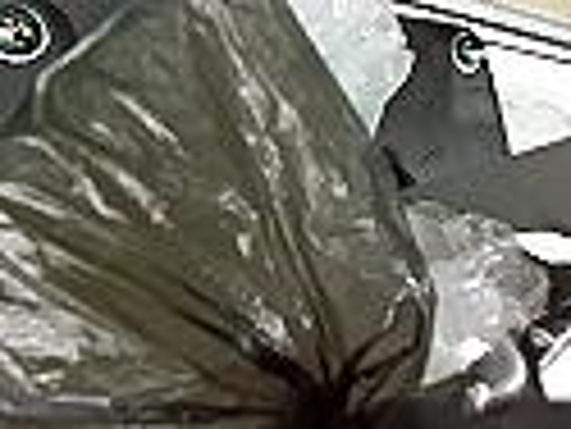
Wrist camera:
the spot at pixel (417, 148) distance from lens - 21.4 in.
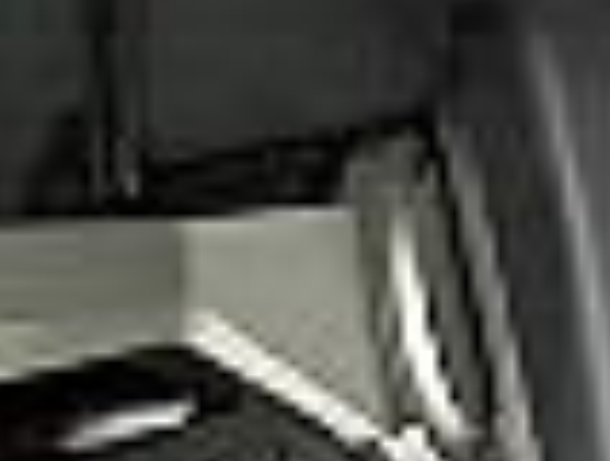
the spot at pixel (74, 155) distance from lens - 19.4 in.
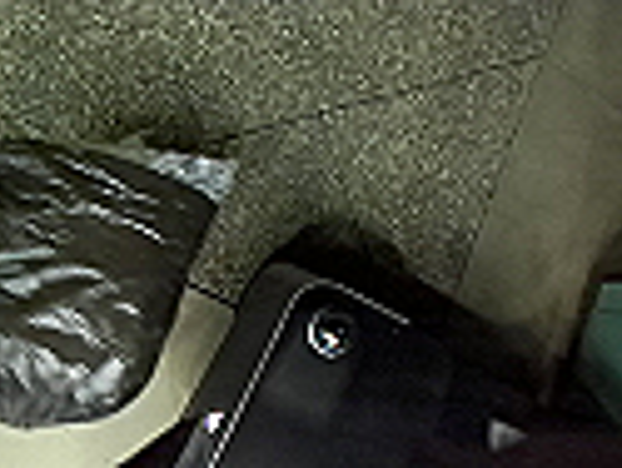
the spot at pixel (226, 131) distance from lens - 29.6 in.
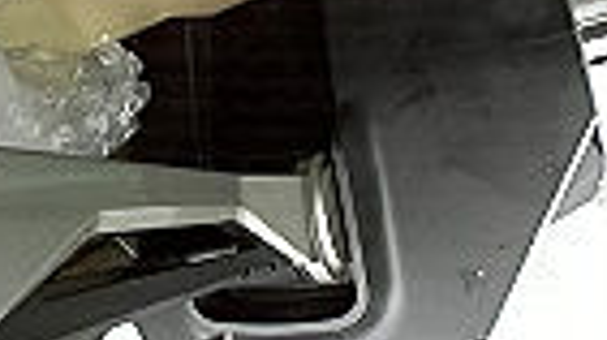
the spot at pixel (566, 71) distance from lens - 13.8 in.
